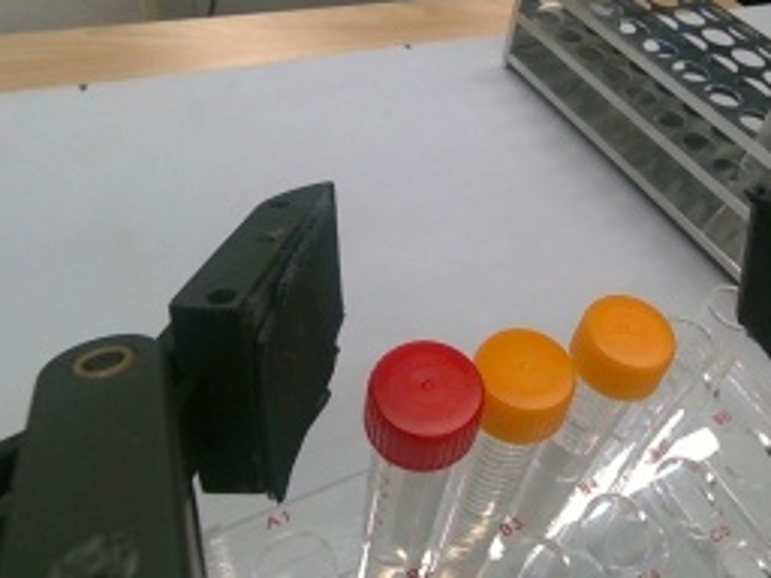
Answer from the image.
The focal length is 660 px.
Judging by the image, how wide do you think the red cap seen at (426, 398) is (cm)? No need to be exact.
About 2 cm across.
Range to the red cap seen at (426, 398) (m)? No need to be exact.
Roughly 0.11 m from the viewpoint.
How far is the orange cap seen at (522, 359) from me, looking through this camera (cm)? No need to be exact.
Estimated at 13 cm.
